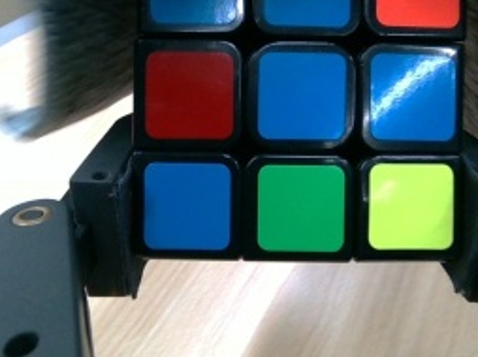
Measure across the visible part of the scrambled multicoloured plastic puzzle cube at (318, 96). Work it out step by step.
Physical span: about 6.2 cm
Opposite edges: (136, 93), (460, 99)
Apparent span = sqrt((460 - 136)^2 + (99 - 93)^2) = 324 px
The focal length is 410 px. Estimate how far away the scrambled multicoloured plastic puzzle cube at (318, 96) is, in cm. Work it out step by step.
Distance = focal length * physical span / apparent span = 410 * 6.2 / 324 = 7.8 cm
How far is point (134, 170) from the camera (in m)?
0.079
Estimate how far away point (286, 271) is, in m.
0.201
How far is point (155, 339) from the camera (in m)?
0.185
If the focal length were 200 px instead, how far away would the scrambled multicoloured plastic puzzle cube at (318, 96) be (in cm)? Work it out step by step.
Distance = focal length * physical span / apparent span = 200 * 6.2 / 324 = 3.8 cm
